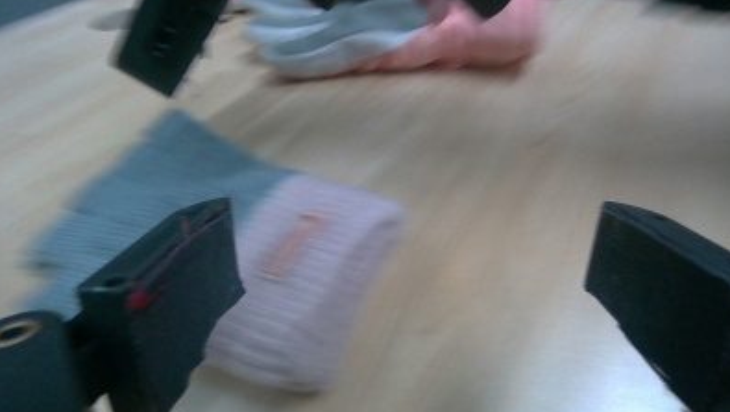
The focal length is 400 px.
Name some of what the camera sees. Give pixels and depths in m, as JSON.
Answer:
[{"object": "cuff", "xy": [300, 268], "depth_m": 0.153}]

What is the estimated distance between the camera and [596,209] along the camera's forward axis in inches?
7.40

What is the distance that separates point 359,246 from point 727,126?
0.224 meters

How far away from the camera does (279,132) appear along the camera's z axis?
246mm

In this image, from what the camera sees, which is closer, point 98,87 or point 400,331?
point 400,331

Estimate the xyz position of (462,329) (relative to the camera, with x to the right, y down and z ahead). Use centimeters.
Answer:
(3.8, 4.8, 15.4)

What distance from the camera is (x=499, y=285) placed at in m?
0.165

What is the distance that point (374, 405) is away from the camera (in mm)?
138

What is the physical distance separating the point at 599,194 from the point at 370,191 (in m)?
0.113

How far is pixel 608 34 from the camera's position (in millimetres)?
300

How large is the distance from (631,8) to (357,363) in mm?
364

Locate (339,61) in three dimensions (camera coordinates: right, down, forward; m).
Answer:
(-0.017, -0.097, 0.269)

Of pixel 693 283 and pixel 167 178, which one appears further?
pixel 167 178

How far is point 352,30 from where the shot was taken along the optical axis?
0.861 ft

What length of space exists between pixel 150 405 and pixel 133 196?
0.161 meters

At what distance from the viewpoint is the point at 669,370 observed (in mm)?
72

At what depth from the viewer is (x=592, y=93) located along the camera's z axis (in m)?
0.251

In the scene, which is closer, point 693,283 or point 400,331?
point 693,283
